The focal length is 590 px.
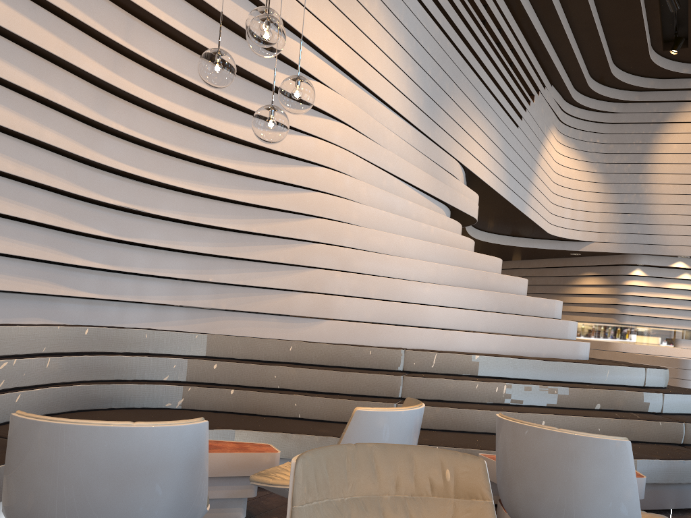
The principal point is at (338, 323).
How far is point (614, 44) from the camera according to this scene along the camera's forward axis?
30.7 ft

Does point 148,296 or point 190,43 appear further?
point 148,296

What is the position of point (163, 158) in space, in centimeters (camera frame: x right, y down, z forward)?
(-104, -98, 353)

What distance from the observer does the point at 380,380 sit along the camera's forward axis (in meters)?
4.23

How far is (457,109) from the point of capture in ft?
20.4

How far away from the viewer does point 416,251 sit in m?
4.88

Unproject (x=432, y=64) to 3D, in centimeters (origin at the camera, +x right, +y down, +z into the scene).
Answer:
(89, -243, 559)

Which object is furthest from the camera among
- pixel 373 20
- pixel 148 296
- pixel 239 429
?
pixel 373 20

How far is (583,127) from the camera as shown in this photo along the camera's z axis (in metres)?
10.8

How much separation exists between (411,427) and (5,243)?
2.13 metres

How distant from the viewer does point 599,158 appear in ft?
35.5

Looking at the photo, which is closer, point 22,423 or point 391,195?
point 22,423

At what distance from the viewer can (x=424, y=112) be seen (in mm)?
5547

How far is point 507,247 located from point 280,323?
26.4 ft

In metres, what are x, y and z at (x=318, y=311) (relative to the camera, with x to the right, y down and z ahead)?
(-0.14, -0.09, 4.30)

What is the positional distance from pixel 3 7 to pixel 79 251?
1.31 metres

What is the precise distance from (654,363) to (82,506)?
36.9ft

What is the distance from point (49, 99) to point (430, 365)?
2975 mm

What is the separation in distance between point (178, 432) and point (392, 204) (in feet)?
11.7

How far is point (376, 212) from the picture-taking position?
4.66m

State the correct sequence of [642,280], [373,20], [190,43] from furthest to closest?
[642,280]
[373,20]
[190,43]

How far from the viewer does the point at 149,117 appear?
3.33 meters

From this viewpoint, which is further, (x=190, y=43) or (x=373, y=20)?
(x=373, y=20)
